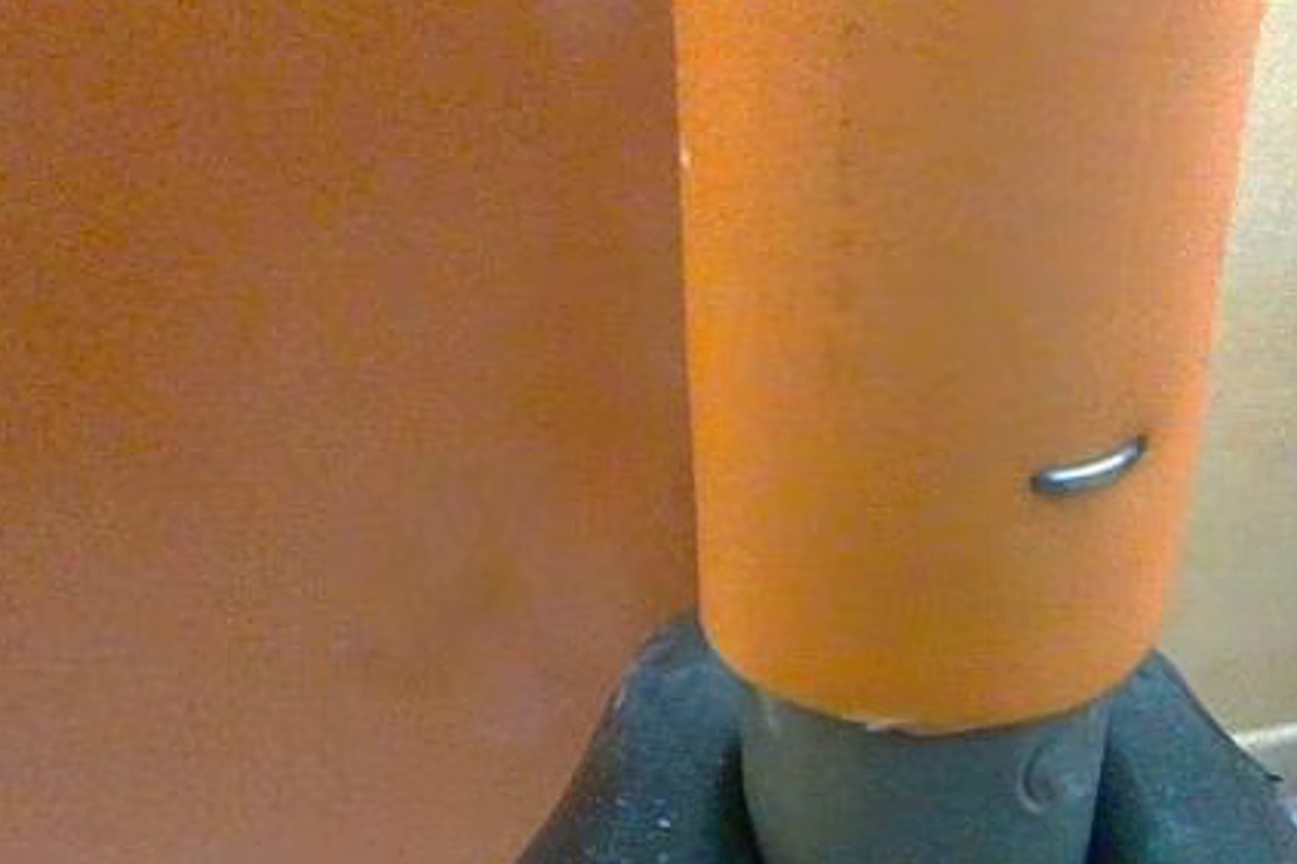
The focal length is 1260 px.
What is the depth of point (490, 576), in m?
0.843
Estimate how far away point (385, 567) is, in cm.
82.4
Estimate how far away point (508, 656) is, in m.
0.884
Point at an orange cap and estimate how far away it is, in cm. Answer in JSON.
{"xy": [963, 75], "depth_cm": 5.1}
